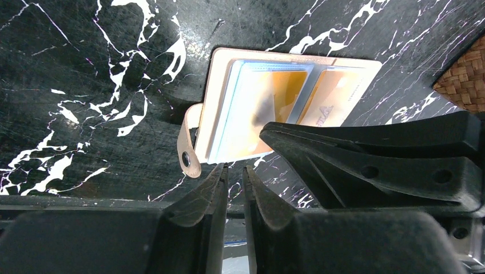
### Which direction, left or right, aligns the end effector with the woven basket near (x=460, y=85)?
The side of the gripper that the woven basket near (x=460, y=85) is on is the right.

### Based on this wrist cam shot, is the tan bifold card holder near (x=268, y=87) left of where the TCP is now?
No.

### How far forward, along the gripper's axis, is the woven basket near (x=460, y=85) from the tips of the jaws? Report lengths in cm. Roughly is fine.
Looking down the gripper's axis, the fingertips are behind the woven basket near (x=460, y=85) by 14 cm.

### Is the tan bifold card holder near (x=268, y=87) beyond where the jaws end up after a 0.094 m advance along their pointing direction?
No.

